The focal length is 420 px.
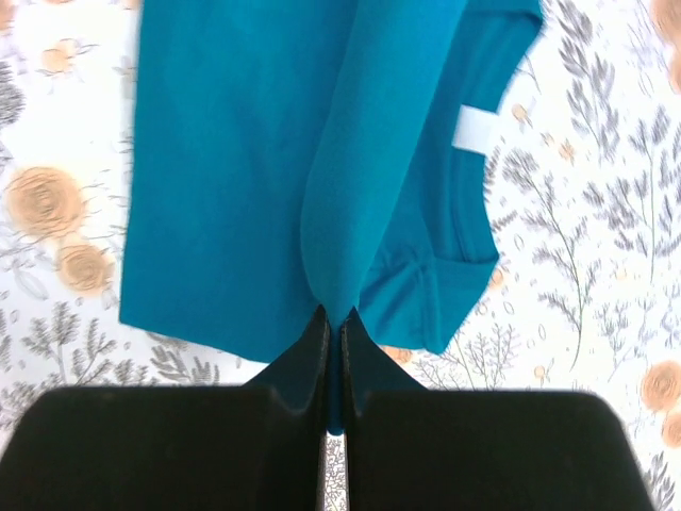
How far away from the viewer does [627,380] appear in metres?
0.30

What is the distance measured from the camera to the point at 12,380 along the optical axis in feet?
0.81

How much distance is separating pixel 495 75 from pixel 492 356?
0.596 feet

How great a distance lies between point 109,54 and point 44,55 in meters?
0.03

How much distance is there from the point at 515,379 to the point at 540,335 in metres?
0.04

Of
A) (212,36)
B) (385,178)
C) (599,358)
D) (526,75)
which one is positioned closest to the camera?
(385,178)

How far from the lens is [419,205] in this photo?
0.26m

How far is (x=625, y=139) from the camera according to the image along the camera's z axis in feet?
0.91

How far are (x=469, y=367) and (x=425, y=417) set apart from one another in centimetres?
27.3

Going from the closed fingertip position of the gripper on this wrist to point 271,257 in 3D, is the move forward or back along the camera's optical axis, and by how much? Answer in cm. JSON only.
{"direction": "forward", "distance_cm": 9.9}

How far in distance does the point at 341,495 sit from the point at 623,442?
5.1 cm

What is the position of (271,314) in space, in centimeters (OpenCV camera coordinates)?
(-4.2, 3.3, 25.2)

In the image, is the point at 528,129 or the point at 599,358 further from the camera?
the point at 599,358

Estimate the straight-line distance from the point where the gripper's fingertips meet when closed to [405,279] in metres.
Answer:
0.12

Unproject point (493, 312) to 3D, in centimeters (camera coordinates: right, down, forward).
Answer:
(10.3, 3.5, 28.2)

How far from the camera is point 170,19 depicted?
8.96 inches

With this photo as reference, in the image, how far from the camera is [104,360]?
25.1 cm

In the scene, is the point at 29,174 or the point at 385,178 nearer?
the point at 385,178

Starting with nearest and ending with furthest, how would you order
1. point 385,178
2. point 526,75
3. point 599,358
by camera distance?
point 385,178 < point 526,75 < point 599,358

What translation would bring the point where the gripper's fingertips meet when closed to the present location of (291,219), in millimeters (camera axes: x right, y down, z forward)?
(-28, -43, 97)

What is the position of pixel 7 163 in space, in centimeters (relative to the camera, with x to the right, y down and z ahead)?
(-18.5, -5.4, 22.9)

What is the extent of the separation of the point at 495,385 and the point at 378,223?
183mm

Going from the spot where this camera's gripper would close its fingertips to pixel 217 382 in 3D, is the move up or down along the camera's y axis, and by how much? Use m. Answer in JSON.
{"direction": "down", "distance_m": 0.058}

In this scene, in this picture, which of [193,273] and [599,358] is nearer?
[193,273]

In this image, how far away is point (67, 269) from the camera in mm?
241

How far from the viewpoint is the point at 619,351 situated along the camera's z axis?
0.30m

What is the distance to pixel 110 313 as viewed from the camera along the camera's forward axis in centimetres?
24.8
